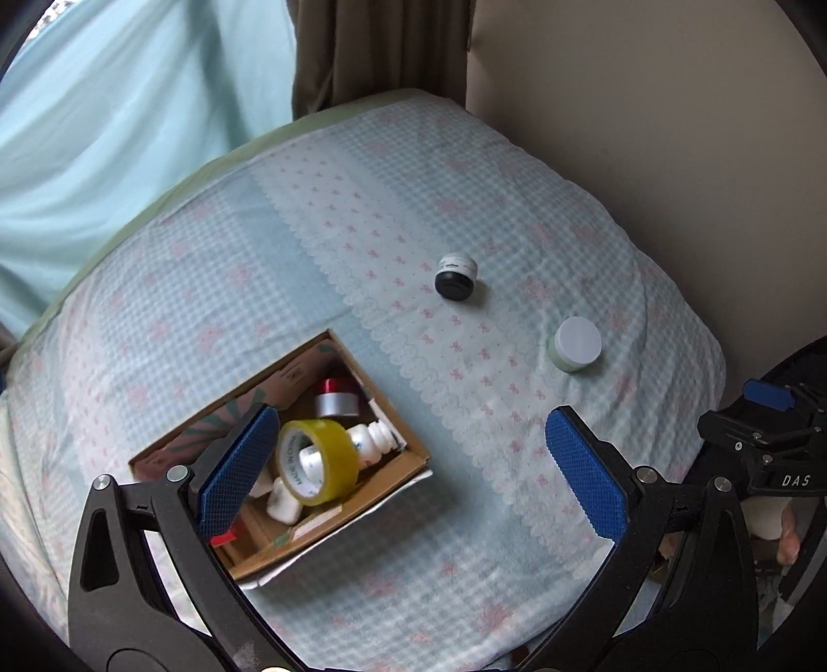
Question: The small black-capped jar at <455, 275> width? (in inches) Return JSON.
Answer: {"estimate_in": 2.0}

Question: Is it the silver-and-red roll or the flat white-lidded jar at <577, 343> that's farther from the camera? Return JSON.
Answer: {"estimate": "flat white-lidded jar"}

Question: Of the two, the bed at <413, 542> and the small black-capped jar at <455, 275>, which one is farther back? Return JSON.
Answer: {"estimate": "small black-capped jar"}

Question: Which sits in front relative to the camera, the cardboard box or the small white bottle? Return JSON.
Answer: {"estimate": "cardboard box"}

